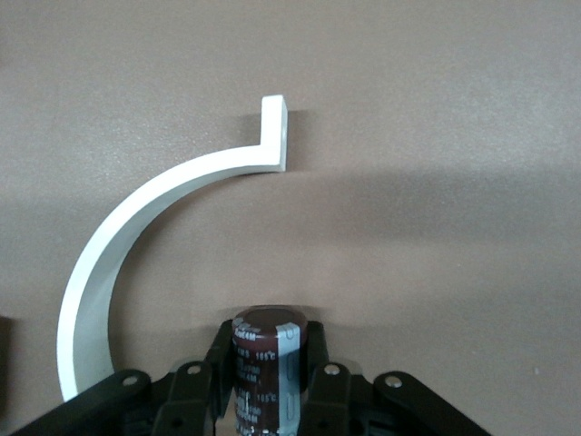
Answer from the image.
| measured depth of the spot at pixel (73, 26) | 14.5 cm |
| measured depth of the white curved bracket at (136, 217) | 13.1 cm |
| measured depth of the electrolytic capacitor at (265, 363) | 12.7 cm |
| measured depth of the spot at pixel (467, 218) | 14.9 cm |
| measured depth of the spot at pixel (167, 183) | 12.6 cm |
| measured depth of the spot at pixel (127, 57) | 14.6 cm |
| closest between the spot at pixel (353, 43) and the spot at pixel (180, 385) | the spot at pixel (180, 385) |
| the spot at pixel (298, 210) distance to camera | 15.0 cm |
